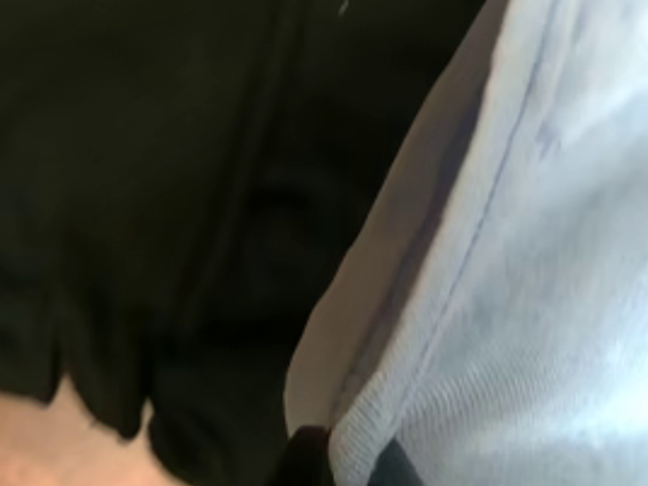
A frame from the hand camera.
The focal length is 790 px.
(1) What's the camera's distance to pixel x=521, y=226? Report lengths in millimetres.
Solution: 255mm, roughly.
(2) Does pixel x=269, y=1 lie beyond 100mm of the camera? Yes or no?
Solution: yes
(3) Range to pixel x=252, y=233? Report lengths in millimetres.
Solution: The camera is 260mm from pixel x=252, y=233.
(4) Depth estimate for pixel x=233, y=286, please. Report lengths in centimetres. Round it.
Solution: 26cm, roughly.
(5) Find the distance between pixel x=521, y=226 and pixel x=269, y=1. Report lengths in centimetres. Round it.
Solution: Somewhere around 11cm.
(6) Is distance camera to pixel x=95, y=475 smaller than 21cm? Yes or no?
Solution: no
